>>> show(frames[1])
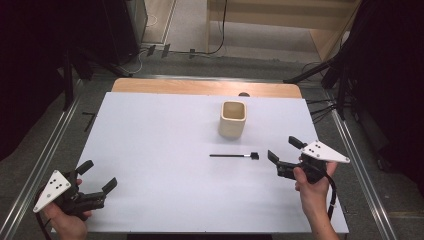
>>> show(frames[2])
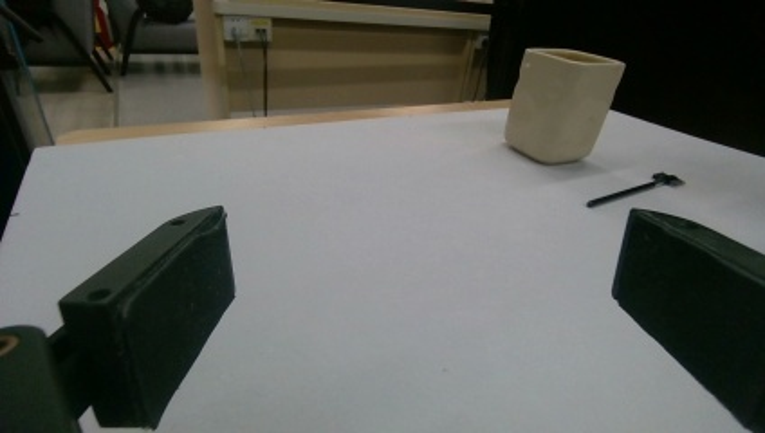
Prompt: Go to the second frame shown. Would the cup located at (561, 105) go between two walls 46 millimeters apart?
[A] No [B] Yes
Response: A

